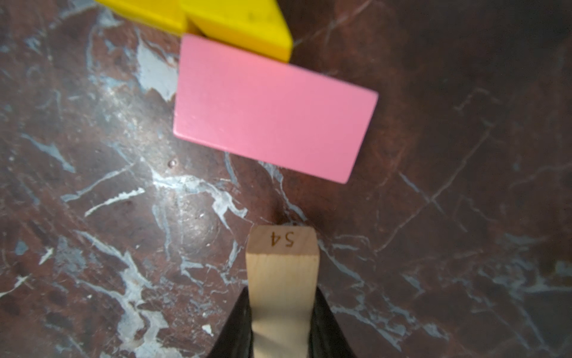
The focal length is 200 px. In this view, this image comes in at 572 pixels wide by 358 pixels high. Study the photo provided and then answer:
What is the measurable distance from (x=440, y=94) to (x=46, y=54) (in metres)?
0.147

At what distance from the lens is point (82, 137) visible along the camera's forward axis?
8.1cm

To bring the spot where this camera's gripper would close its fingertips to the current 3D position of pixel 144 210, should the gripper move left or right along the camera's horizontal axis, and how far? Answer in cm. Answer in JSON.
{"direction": "left", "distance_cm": 6.2}

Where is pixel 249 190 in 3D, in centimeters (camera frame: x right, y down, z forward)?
(-1.4, 0.5, 8.7)

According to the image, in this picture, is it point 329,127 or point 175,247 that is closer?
point 329,127

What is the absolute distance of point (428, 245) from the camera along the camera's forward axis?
9.6 cm

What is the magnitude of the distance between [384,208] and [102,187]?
124 mm

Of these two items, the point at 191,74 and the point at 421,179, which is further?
the point at 421,179

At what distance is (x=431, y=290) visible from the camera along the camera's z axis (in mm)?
103

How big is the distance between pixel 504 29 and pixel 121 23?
13.5 centimetres

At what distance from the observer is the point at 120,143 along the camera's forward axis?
0.081 m

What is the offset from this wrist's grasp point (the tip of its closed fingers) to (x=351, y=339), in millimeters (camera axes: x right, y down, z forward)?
(39, 34, 18)

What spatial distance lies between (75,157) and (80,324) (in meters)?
0.091

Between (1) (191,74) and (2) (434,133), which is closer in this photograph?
(1) (191,74)

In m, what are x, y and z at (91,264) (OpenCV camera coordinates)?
(-0.094, 0.039, 0.099)

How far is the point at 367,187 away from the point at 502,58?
2.51 inches

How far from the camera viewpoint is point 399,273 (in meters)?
0.100

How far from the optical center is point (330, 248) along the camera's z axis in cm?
9.5

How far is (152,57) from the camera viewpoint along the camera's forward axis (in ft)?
0.238

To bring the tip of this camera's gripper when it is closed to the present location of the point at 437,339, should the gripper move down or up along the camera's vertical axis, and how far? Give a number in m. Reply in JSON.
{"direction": "down", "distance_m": 0.034}

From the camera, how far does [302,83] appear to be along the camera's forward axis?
0.202 ft

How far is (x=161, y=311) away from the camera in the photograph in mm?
107

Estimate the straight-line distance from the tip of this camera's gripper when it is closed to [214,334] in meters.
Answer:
0.051

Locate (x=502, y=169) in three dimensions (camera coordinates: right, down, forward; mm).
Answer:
(95, -4, 86)
